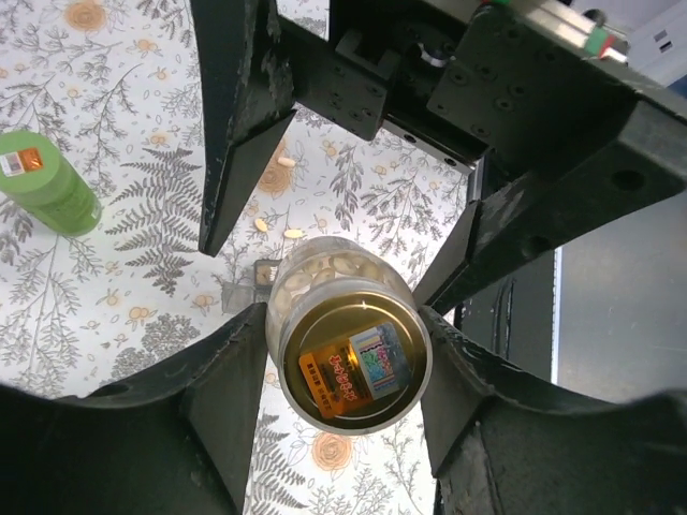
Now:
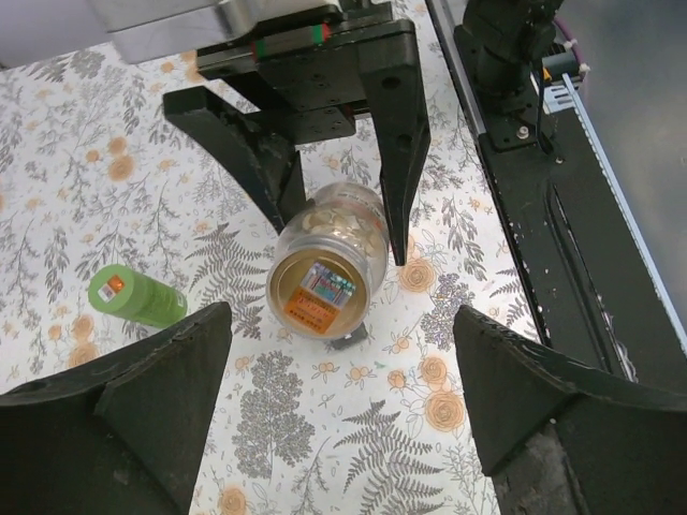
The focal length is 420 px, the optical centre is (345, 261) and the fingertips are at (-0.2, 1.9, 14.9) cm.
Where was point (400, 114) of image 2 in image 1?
[582, 217]
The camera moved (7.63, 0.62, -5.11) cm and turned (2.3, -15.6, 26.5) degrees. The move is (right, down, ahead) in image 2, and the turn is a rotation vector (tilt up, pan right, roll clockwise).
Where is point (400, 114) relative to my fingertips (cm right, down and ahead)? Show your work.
Same point in image 1: (582, 217)
Lens distortion: small
Without the rotation = (582, 217) rotated by (-2.3, 15.6, -26.5) degrees = (702, 75)
Parallax in x = 702 - 400 = 302 px
Pixels from centre = 702 - 345 = 357 px
Depth = (focal length × move right - pixels from centre × move ahead) / parallax = (420 × 7.63 - 357 × (-5.11)) / 302 = (3204.6 - (-1824.27)) / 302 = 5028.87 / 302 = 16.7 cm
Right of the camera = (x - centre x) × depth / focal length = (400 - 345) × 16.7 / 420 = 2.2 cm
Down from the camera = (y - centre y) × depth / focal length = (114 - 261) × 16.7 / 420 = -5.8 cm
From the fingertips = (right, down, depth) - fingertips = (2.2, -5.8, 16.7) - (-0.2, 1.9, 14.9) = (2.4, -7.7, 1.8) cm
Between the fingers? no
